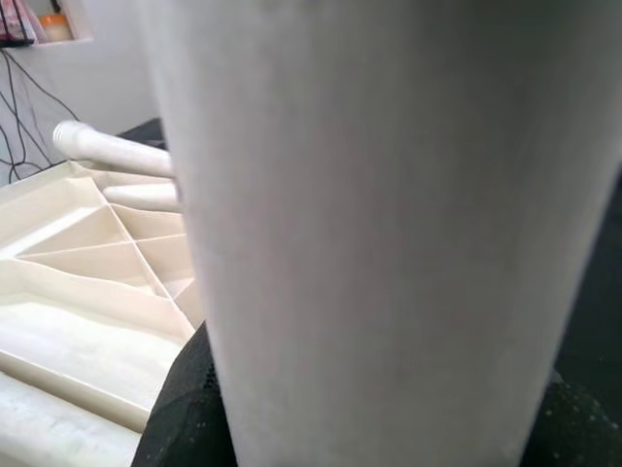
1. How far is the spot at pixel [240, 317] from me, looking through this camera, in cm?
About 6.1 cm from the camera.
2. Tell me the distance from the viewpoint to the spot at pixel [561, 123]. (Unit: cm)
The spot at pixel [561, 123] sits about 4.5 cm away.
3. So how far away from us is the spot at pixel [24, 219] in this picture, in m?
The camera is 0.325 m from the spot at pixel [24, 219].
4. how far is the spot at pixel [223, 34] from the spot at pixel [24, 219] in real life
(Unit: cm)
They're about 36.2 cm apart.
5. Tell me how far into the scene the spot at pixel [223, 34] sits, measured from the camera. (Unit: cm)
Around 4.4 cm.
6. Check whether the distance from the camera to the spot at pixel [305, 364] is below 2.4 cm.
no
